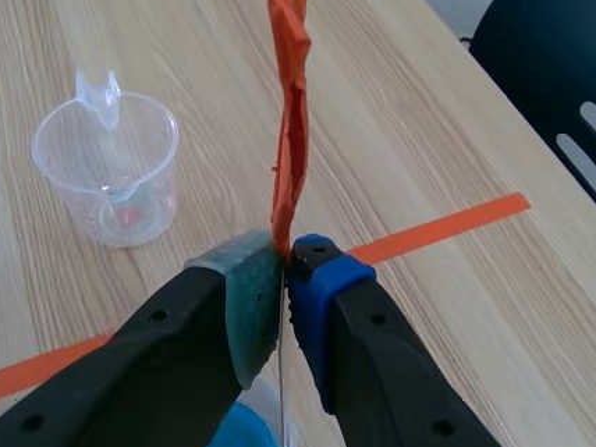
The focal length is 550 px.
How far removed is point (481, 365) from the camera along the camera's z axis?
1.302 feet

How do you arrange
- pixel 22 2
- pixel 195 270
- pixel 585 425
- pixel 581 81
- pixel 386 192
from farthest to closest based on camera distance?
pixel 581 81, pixel 22 2, pixel 386 192, pixel 585 425, pixel 195 270

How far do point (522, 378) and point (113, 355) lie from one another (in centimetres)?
38.3

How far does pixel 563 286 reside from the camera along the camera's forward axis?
44.0 cm

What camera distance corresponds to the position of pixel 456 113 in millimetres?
543

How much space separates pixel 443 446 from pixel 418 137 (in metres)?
0.483

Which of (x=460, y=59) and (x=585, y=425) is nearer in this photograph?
(x=585, y=425)

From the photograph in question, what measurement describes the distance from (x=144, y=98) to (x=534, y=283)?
0.338 metres

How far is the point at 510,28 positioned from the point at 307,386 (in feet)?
1.783

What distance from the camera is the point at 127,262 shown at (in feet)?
1.402

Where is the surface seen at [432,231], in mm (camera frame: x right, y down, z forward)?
(115, 7, 460)

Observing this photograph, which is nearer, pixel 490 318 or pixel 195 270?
pixel 195 270

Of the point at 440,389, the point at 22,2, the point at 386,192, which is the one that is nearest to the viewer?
the point at 440,389

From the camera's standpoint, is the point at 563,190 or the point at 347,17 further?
the point at 347,17

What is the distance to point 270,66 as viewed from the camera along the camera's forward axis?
56.1 cm

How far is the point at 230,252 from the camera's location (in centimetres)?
11.3

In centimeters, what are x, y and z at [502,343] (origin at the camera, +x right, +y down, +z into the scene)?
(15.8, 9.3, 40.8)

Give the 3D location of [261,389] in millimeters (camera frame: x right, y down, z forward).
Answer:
(-25, 115, 379)

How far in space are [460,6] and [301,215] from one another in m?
0.849

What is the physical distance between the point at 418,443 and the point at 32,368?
377 mm

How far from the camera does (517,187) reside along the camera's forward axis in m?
0.495

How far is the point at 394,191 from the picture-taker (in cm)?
48.2

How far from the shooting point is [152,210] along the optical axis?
0.404 m
